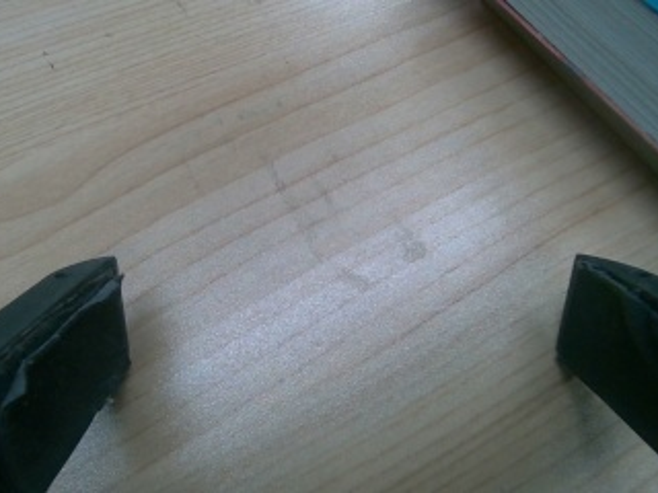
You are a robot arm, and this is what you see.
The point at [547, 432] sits 95 mm from the camera.
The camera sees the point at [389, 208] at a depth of 112 mm.
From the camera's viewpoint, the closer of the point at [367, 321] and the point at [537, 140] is the point at [367, 321].
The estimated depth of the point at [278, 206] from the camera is 111 mm.
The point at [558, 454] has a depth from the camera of 93 mm.
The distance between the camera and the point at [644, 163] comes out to 119 mm.
